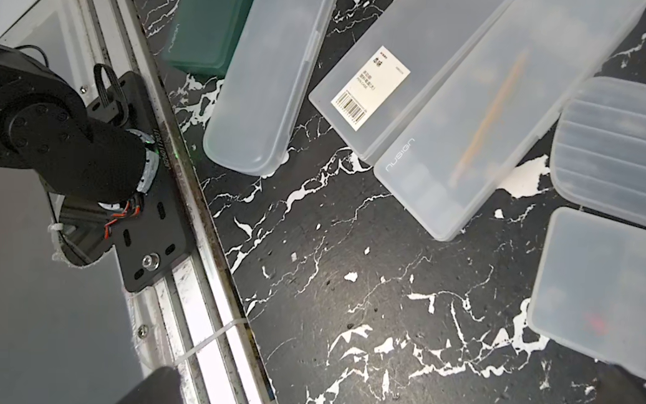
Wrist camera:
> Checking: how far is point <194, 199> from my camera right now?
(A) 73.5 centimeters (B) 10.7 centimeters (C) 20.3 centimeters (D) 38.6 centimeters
(D)
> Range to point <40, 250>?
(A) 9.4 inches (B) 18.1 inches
(B)
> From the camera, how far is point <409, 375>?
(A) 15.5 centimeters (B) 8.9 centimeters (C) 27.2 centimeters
(C)
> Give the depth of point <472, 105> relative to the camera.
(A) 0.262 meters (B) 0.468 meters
(A)
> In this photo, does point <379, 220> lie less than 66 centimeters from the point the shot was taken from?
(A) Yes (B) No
(A)
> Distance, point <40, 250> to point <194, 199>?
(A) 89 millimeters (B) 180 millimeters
(B)
